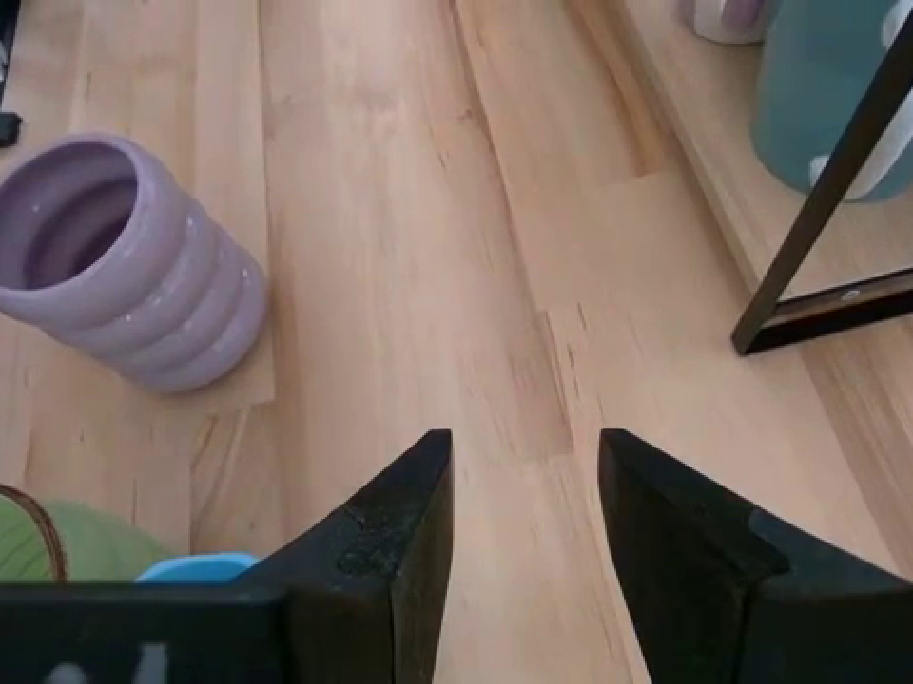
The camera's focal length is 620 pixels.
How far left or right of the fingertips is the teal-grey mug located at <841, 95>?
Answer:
right 11.8 centimeters
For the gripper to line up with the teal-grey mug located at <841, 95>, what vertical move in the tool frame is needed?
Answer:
up 6.2 centimeters
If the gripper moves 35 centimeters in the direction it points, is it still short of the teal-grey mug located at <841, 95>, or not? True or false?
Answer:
false
